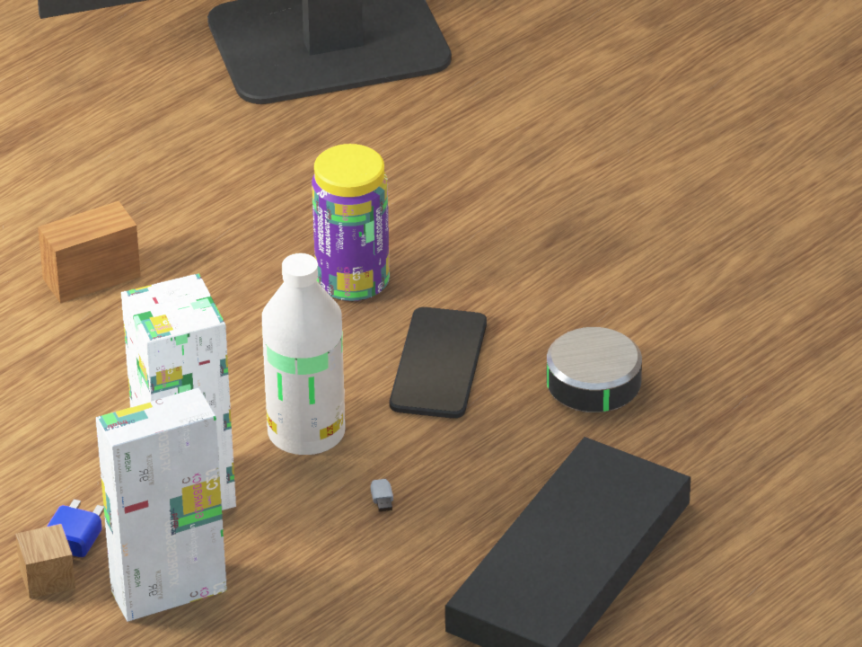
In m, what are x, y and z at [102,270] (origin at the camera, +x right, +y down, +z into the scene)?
(-0.302, -0.049, 3.405)

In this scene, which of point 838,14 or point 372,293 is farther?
point 838,14

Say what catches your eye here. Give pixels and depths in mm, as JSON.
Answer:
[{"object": "block", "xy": [45, 561], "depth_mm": 3087}, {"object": "can", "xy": [593, 369], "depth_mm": 3273}]

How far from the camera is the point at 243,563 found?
3.139 metres

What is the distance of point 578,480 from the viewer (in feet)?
10.393

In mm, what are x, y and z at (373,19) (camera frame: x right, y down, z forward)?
(-58, -307, 3726)

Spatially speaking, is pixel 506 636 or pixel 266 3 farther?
pixel 266 3

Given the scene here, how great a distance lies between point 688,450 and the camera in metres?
3.243

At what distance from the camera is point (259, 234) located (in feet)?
11.417

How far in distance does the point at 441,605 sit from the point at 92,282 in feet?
1.717

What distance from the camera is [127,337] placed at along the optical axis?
10.206 feet

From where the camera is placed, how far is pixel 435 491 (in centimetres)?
320.6

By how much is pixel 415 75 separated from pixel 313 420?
0.561m

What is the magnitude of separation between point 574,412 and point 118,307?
0.440 m

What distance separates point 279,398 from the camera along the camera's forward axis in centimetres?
321.0

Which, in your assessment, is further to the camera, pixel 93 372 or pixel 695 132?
pixel 695 132

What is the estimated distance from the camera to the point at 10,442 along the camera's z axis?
3.259 meters

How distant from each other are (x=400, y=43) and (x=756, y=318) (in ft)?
1.744
